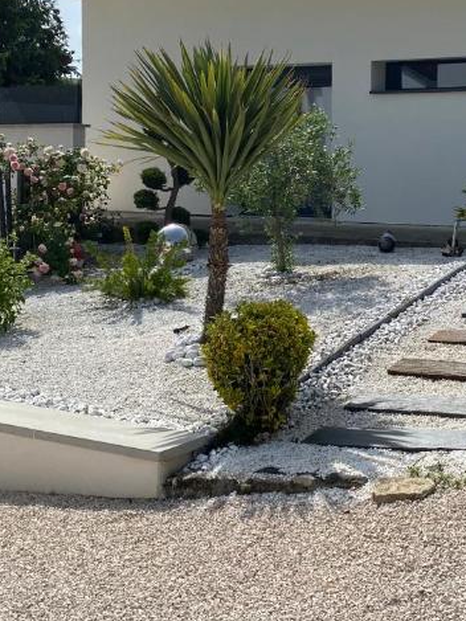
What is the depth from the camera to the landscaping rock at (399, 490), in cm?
529.7
